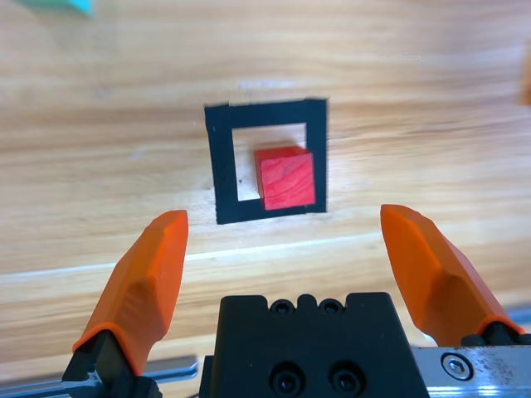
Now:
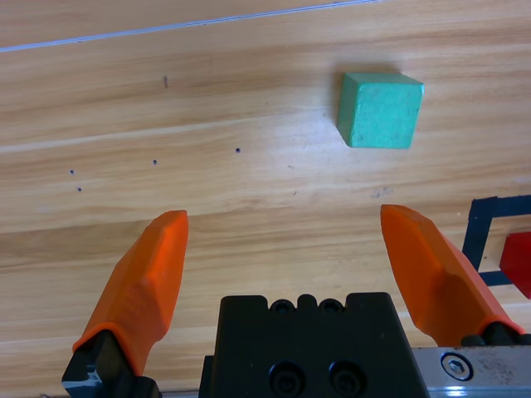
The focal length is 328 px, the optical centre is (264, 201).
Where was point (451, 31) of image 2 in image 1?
out of view
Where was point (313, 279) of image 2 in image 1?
[49, 209]
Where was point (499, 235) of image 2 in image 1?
[246, 151]
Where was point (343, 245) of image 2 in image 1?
[75, 161]
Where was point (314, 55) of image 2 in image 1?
out of view
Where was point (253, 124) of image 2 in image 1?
out of view
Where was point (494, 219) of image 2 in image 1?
[234, 131]
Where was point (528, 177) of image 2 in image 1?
[253, 82]
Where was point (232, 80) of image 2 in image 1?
out of view
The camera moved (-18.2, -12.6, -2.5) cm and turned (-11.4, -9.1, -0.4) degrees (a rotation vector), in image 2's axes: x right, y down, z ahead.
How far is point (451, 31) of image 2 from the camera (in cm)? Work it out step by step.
In image 1: out of view, so can't triangulate
Depth ~ 21.1 cm
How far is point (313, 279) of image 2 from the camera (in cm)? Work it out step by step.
In image 1: (49, 209)
Lens distortion: small
Corrected for the turn = (49, 209) rotated by (11.4, 9.1, 0.4) degrees = (115, 144)
Shift in x = 115 - 313 = -198 px
Pixels from centre = 115 - 264 = -149 px
Depth = (focal length * move right - pixels from centre * move ahead) / shift = (328 * (-18.2) - (-149) * (-2.5)) / (-198) = (-5969.6 - 372.5) / (-198) = -6342.1 / (-198) = 32.0 cm
